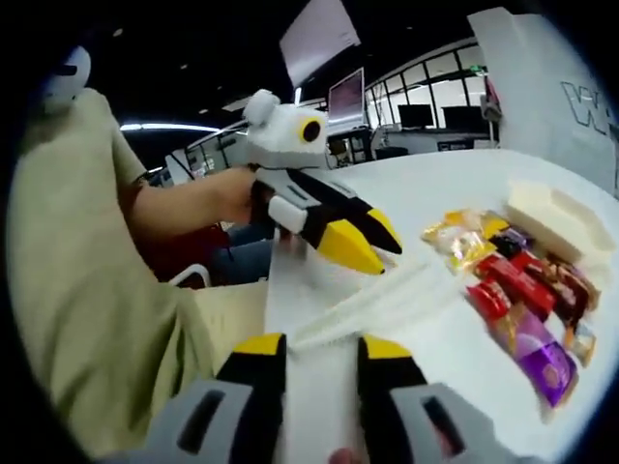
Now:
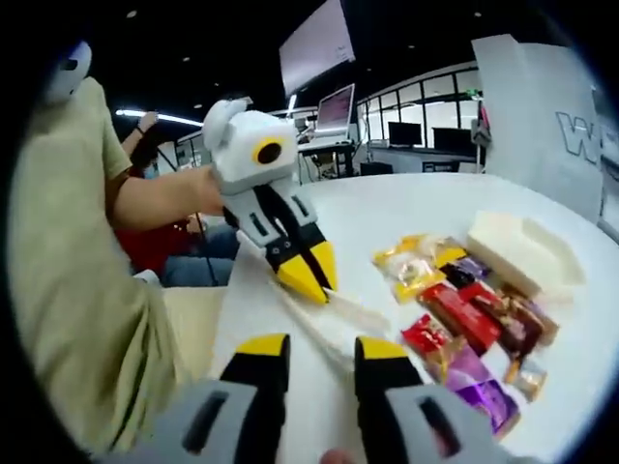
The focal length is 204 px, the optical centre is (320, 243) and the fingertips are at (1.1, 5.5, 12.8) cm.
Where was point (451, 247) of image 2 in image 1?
[493, 220]
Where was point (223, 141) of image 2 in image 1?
[264, 121]
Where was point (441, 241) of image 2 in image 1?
[484, 213]
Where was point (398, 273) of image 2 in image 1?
[451, 246]
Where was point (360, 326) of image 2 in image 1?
[421, 299]
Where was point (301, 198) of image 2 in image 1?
[334, 180]
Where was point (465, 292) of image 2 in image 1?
[516, 261]
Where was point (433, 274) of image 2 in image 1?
[484, 245]
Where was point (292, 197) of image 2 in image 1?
[327, 178]
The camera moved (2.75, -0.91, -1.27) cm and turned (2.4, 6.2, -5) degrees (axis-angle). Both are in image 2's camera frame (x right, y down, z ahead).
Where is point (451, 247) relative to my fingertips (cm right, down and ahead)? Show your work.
Same point in image 1: (493, 220)
Lens distortion: too large to triangulate
Depth by eye ~ 20.1 cm
Right of the camera ~ 15.2 cm
Down from the camera ~ 0.5 cm
From the fingertips = (right, down, depth) - fingertips = (15.2, 0.5, 20.1) - (1.1, 5.5, 12.8) = (14.1, -5.0, 7.3) cm
Between the fingers? no
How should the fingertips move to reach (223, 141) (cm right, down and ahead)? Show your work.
Same point in image 1: (264, 121)
Lens distortion: too large to triangulate
Depth by eye ~ 14.5 cm
Right of the camera ~ -8.3 cm
Down from the camera ~ -8.8 cm
From the fingertips = (right, down, depth) - fingertips = (-8.3, -8.8, 14.5) - (1.1, 5.5, 12.8) = (-9.4, -14.3, 1.7) cm
Between the fingers? no
